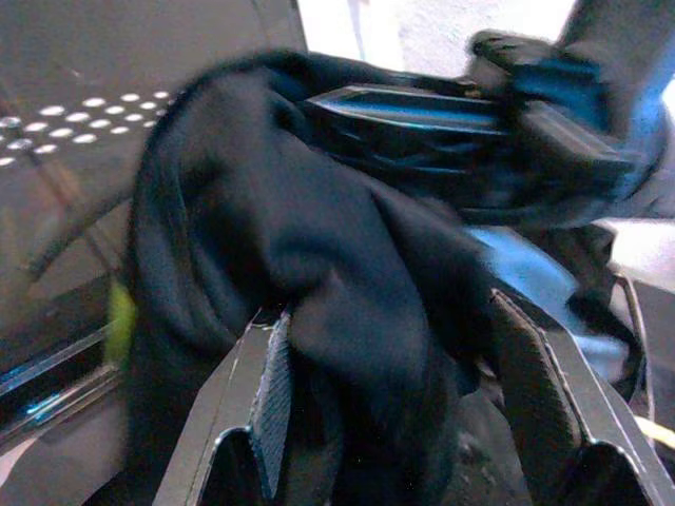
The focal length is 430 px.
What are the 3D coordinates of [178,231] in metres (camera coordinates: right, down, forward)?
(-0.038, -0.005, 0.102)

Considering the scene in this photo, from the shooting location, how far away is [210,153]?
100 millimetres

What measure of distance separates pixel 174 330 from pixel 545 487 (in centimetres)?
8.3

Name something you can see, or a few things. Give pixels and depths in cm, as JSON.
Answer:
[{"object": "dark tinted lid", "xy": [104, 137], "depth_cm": 30.4}, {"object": "dark garment", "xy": [317, 285], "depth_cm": 9.3}]

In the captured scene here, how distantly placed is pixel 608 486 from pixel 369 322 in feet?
0.156

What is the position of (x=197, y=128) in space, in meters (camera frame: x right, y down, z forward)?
(-0.035, -0.030, 0.104)

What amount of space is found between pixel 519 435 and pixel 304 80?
0.346 ft

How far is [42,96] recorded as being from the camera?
0.900 ft

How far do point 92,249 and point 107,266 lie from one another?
16 mm

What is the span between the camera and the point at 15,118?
265mm

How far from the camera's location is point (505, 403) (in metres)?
0.089

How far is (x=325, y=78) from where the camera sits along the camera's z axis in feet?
0.411

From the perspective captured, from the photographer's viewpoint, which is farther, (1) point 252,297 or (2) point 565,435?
(1) point 252,297

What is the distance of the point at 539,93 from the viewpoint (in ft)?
0.414

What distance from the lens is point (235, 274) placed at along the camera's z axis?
9.7 cm

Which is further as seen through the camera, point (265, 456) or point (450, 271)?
point (450, 271)

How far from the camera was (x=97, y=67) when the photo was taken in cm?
29.4

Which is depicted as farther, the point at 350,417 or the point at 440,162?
the point at 440,162
